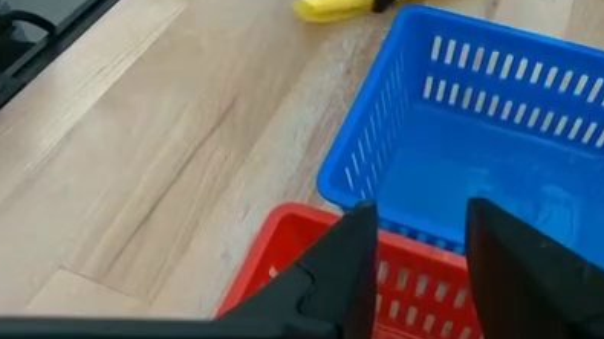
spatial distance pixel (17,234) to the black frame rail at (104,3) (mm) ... 162
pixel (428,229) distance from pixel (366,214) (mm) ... 72
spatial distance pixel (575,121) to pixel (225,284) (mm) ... 181
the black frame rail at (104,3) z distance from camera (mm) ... 330
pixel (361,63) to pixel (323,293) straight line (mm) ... 235
